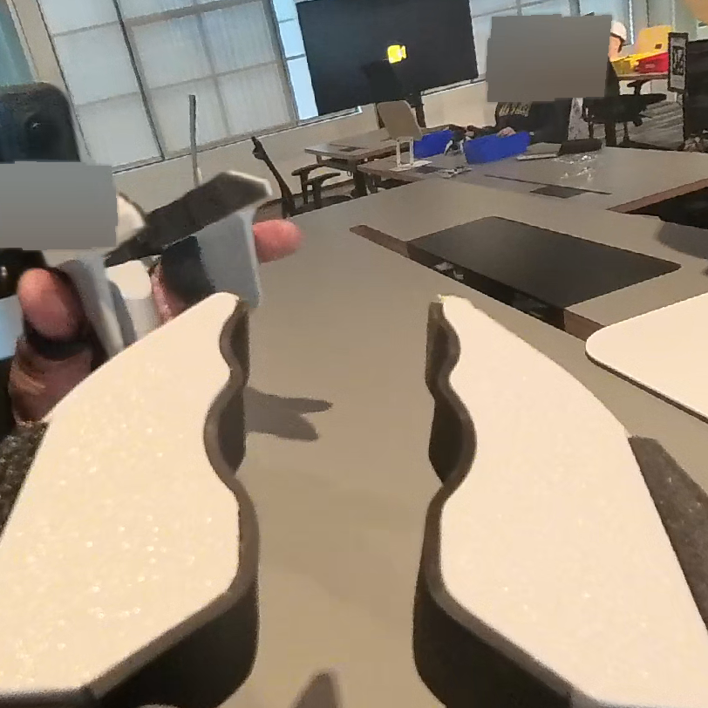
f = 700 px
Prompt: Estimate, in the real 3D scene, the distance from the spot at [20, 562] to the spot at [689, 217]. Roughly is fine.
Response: approximately 3.13 metres

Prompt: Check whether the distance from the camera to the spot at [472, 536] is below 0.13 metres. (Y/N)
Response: Y

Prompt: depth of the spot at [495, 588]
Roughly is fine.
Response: approximately 0.07 metres

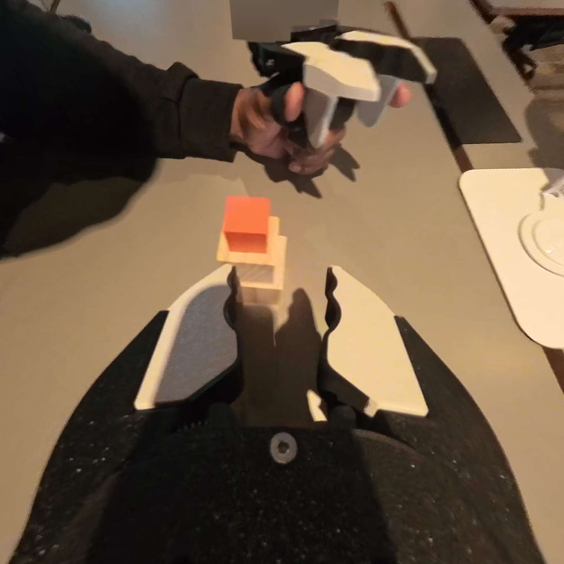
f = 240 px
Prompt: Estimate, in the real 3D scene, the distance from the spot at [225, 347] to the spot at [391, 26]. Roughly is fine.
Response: approximately 0.63 metres

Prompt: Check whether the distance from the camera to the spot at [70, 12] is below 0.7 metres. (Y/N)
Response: Y

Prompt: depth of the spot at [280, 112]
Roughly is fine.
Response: approximately 0.20 metres

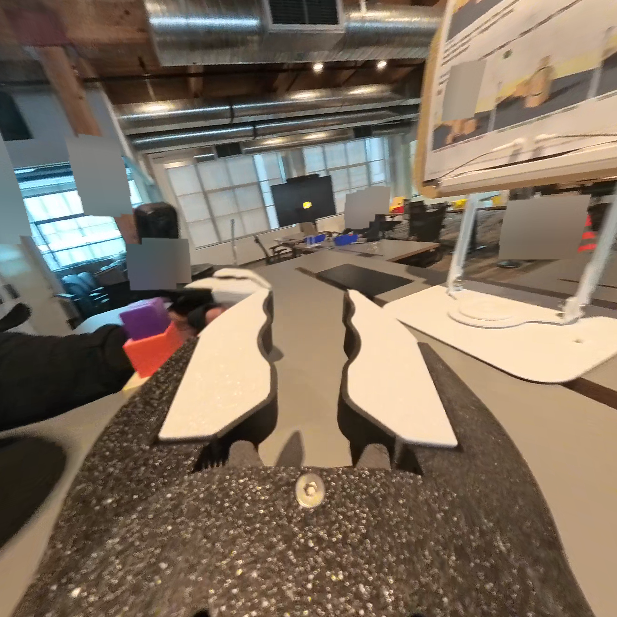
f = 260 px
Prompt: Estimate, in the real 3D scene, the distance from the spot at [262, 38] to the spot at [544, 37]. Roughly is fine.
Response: approximately 2.77 metres

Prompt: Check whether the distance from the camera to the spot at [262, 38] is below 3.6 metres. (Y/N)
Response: Y

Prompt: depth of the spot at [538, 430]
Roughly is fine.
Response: approximately 0.18 metres

